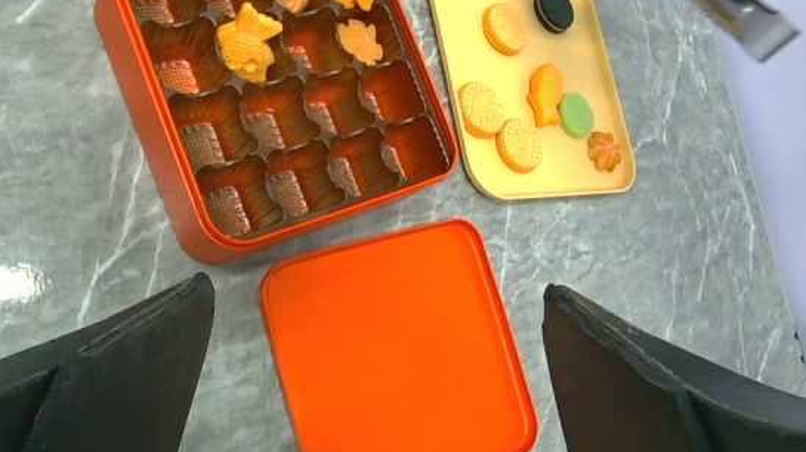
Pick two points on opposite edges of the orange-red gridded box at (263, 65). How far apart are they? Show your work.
Actual span: about 19.3 cm
Opposite edges: (132, 115), (403, 13)
Apparent span = sqrt((403 - 132)^2 + (115 - 13)^2) = 290 px
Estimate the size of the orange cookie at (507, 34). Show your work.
Actual span: about 4.7 cm
Opposite edges: (492, 6), (516, 52)
Apparent span = sqrt((516 - 492)^2 + (52 - 6)^2) = 52 px
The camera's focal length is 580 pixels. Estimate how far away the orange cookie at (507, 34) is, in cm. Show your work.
Depth = focal length * actual span / apparent span = 580 * 4.7 / 52 = 52.4 cm
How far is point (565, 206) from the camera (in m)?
0.535
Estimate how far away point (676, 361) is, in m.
0.094
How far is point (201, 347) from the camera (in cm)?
14.5
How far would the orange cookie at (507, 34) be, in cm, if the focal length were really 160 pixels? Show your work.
Depth = focal length * actual span / apparent span = 160 * 4.7 / 52 = 14.5 cm
